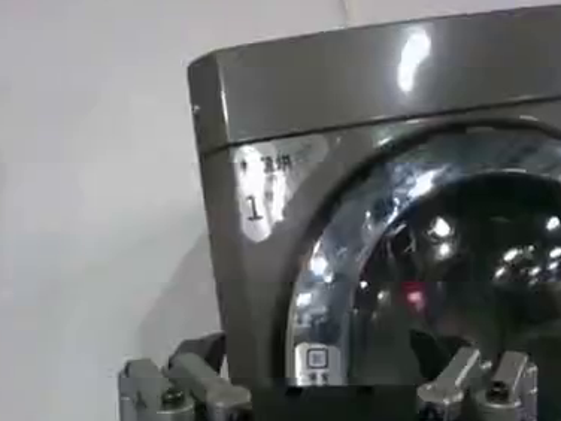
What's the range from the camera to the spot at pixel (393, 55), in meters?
0.672 meters.
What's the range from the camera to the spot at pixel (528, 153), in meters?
0.656 meters.
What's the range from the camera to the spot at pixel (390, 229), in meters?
0.644 meters.
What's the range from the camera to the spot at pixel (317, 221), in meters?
0.635 meters.
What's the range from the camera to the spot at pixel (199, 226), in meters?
1.442 meters.
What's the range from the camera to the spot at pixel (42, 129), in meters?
1.489 meters.
